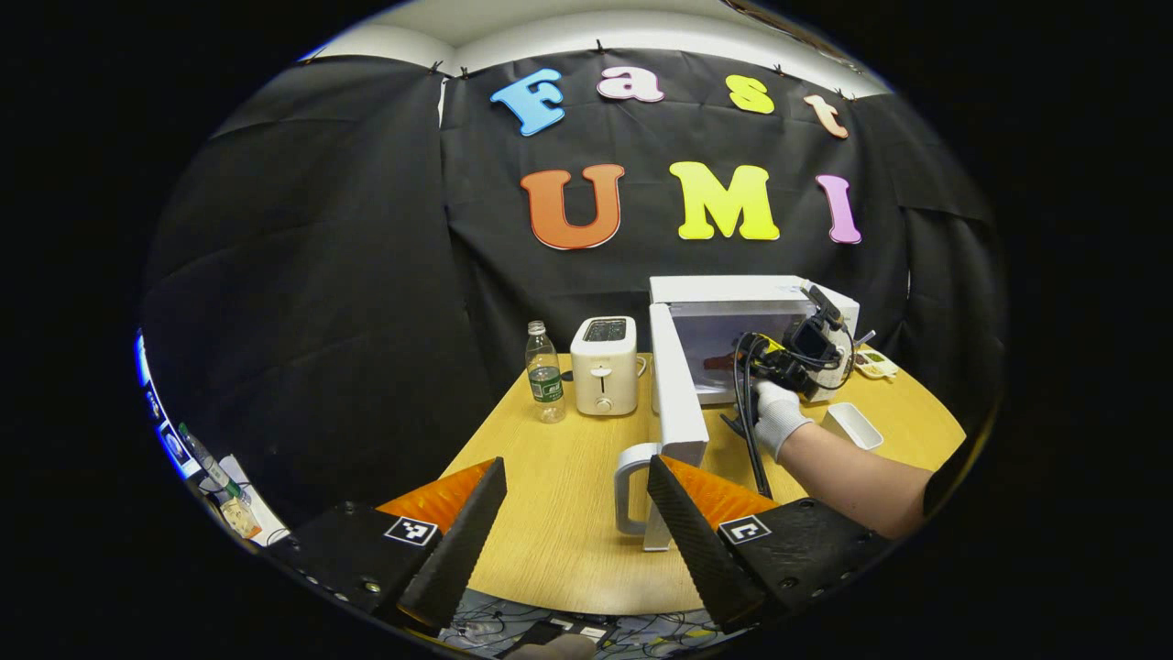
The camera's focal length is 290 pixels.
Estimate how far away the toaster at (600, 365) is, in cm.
52.1
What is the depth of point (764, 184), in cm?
70.0
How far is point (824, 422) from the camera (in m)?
0.390
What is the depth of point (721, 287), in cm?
52.7
